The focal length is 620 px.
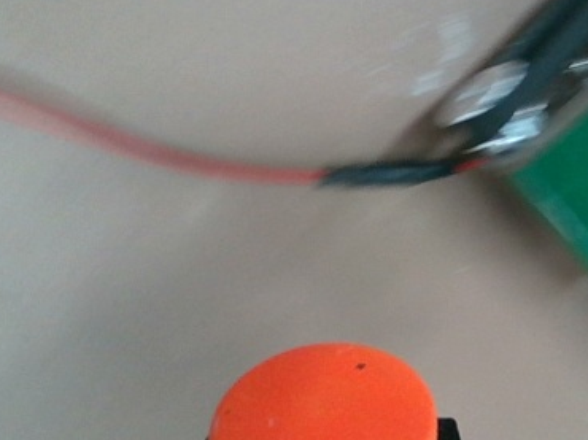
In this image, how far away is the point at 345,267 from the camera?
0.935ft

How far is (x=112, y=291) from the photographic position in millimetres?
286

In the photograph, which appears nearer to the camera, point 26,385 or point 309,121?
point 309,121

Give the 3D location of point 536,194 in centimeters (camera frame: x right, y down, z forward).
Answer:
(8.5, -0.9, 20.7)

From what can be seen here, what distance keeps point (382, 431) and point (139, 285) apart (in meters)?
0.19

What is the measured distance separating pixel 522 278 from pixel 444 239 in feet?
0.15

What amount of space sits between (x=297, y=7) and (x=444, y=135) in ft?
0.27

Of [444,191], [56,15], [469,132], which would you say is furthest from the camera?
[444,191]

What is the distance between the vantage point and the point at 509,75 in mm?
196

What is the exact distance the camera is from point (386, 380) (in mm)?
133

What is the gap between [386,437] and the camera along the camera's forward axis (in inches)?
4.69

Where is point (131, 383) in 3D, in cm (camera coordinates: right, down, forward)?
(-7.6, 7.7, 30.2)

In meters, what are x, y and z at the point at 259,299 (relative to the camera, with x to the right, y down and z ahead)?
(-0.015, 0.037, 0.289)

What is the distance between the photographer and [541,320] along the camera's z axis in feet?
0.98

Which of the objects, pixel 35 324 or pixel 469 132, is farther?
pixel 35 324

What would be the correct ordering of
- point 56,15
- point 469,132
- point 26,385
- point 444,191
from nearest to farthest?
point 469,132 → point 56,15 → point 444,191 → point 26,385

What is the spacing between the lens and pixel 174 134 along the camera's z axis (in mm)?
263

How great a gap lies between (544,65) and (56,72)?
18.5 cm

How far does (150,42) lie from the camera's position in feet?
0.82

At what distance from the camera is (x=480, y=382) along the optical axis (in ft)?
1.01

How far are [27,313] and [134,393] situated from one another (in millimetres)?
60

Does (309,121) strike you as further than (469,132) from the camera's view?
Yes

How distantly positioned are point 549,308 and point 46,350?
0.784ft
